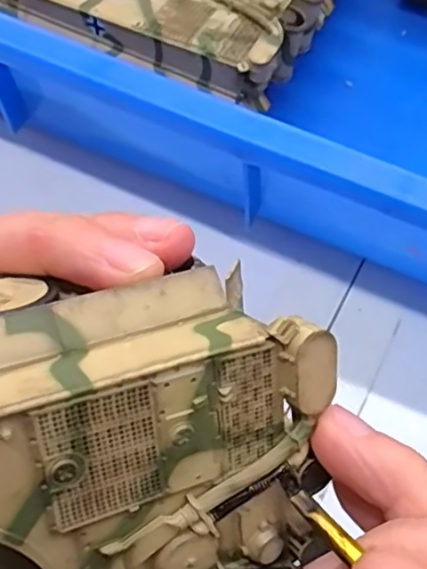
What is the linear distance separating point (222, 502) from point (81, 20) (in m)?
0.242

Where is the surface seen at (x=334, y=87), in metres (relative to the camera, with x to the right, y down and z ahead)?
(0.064, -0.102, 0.344)

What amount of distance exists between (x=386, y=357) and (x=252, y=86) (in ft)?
0.427

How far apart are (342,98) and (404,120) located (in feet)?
0.114

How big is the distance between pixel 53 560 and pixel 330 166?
0.162 m

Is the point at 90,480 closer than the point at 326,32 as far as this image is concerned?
Yes

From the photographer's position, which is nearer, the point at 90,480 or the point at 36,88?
the point at 90,480

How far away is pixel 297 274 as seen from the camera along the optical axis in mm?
298

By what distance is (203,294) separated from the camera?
0.133m

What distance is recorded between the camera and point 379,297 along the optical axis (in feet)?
0.943

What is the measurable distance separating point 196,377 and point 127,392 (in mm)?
13

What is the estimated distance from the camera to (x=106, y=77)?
0.254 metres

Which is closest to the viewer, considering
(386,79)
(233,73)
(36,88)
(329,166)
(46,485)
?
(46,485)

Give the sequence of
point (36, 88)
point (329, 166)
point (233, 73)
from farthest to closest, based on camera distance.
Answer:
point (36, 88)
point (233, 73)
point (329, 166)

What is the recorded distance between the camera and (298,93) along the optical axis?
0.338m

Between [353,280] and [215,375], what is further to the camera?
[353,280]

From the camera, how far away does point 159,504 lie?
0.406ft

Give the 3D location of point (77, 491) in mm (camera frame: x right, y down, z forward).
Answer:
(-24, 38, 114)

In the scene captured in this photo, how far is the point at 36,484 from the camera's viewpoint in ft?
0.365

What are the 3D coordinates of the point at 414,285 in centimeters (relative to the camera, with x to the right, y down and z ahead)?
(9.3, 0.1, 28.9)

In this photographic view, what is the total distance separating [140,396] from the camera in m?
0.114

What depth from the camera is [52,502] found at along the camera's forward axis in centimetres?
11.2

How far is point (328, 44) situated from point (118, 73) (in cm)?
15.3
